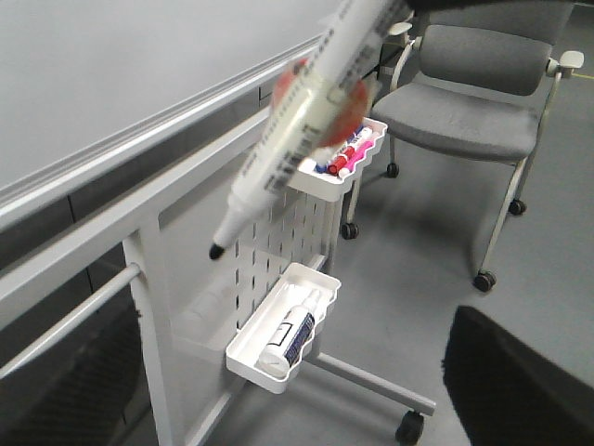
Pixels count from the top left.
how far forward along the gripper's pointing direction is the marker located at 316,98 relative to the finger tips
The marker located at 316,98 is 1.2in ahead.
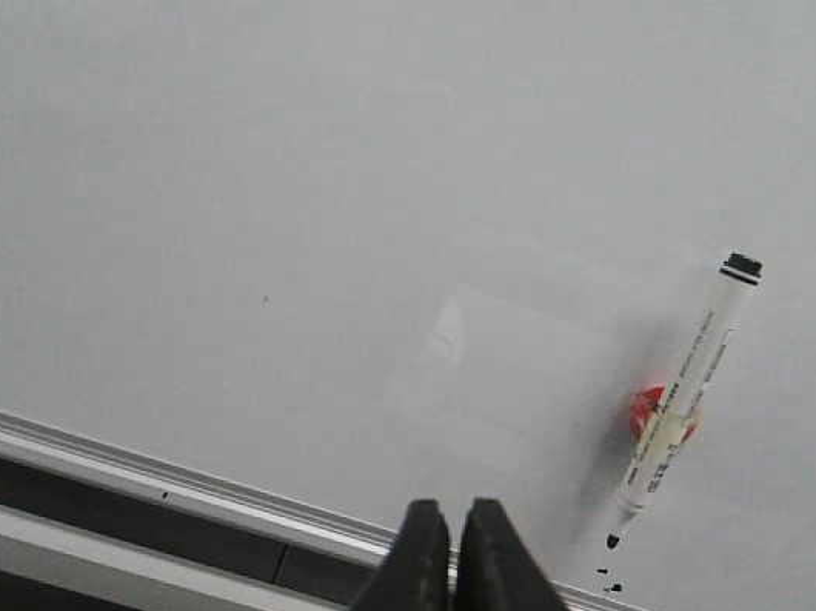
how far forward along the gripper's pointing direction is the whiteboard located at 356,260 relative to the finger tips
The whiteboard located at 356,260 is 8.0in ahead.
